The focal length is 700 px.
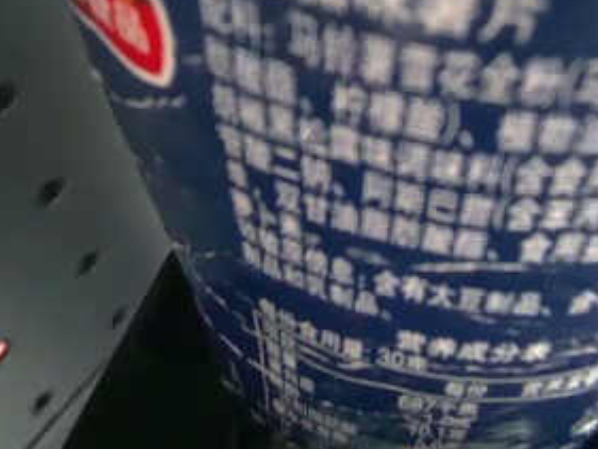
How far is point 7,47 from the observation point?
0.352ft

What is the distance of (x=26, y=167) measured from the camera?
12.1cm

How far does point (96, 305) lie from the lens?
0.157 meters

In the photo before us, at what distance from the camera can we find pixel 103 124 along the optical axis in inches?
5.22

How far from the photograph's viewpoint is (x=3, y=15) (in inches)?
4.10

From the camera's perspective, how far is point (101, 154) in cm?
13.6

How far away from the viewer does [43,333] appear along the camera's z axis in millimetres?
144

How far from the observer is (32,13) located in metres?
0.108
